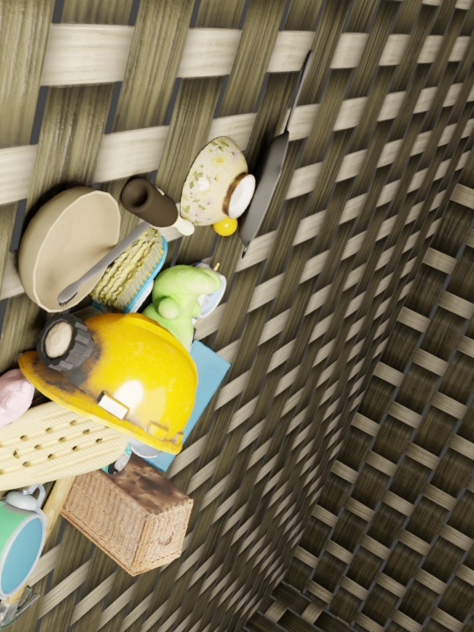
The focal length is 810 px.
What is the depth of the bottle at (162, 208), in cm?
110.6
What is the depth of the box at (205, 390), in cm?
147.4
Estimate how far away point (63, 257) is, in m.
0.907
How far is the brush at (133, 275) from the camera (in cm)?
110.9
